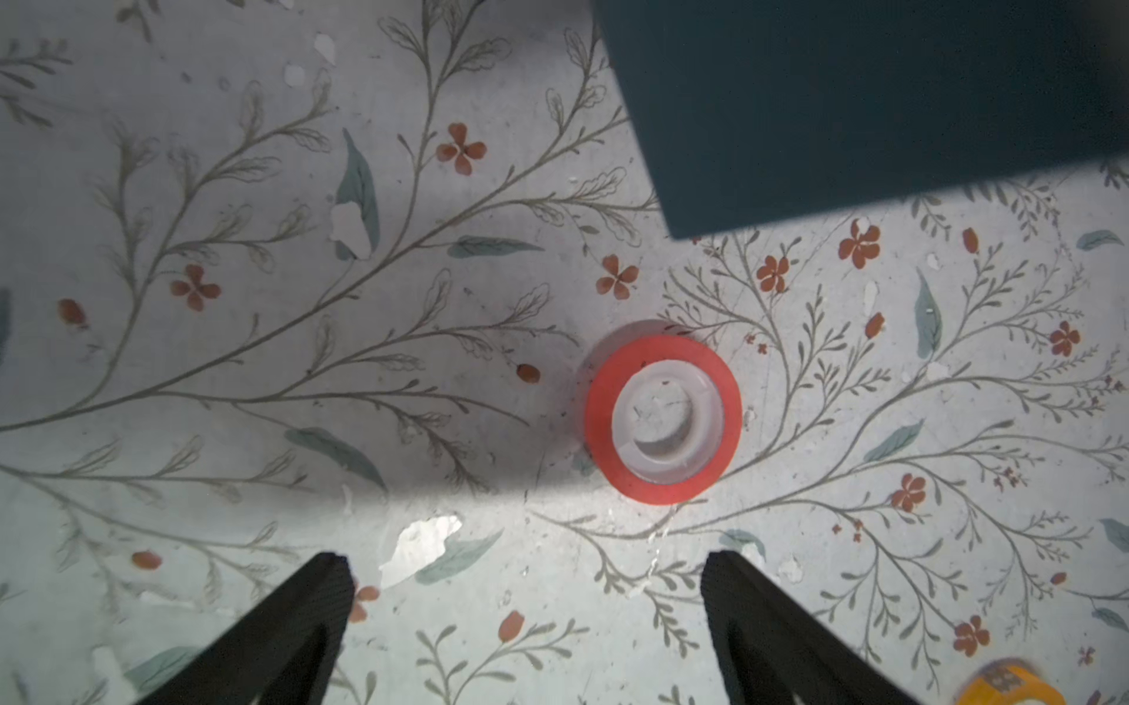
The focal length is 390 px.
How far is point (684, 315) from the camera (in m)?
0.134
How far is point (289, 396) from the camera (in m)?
0.121
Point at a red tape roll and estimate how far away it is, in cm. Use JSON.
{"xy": [652, 348], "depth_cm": 13.3}
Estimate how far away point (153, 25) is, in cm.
10.7
